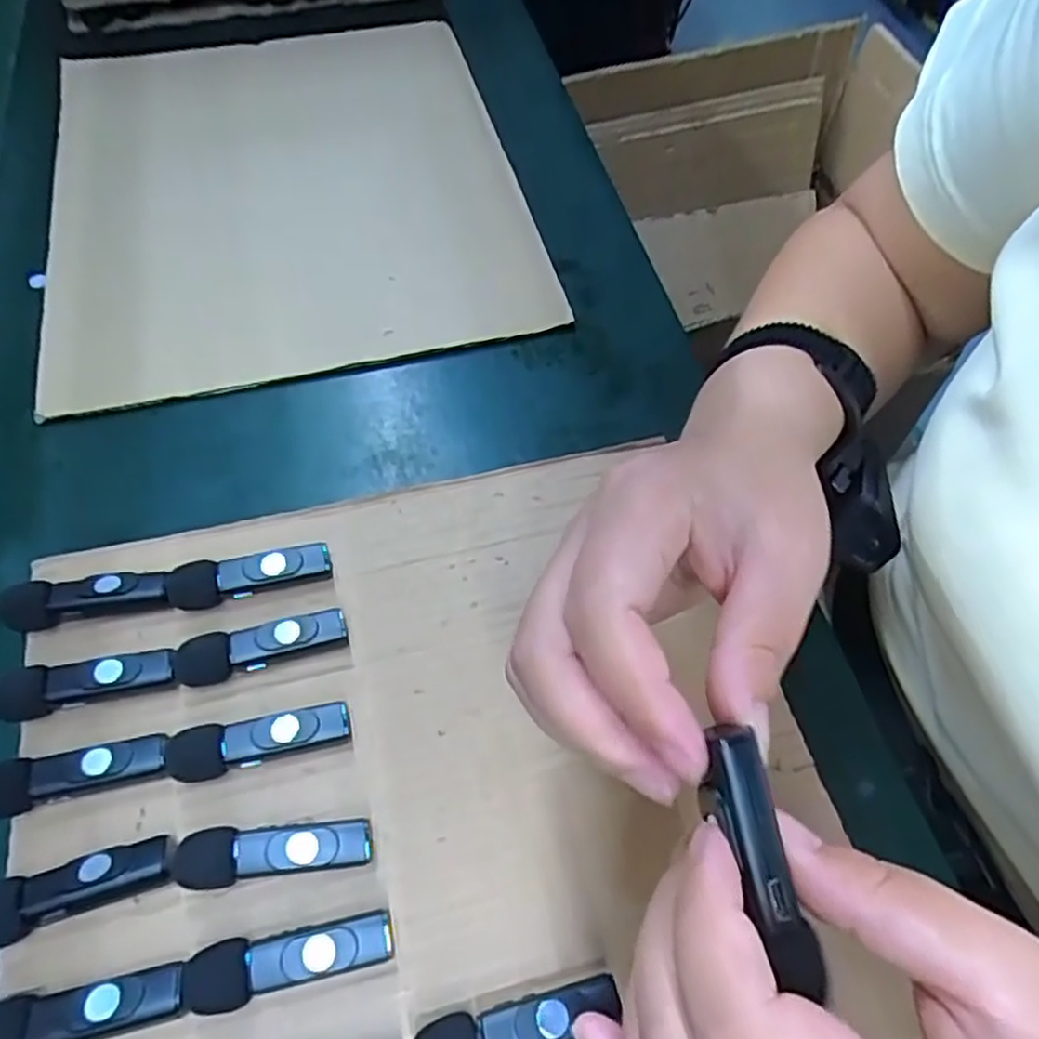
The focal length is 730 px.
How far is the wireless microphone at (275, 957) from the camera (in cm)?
24.0
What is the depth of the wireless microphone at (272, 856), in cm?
25.6
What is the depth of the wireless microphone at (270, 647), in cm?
29.3
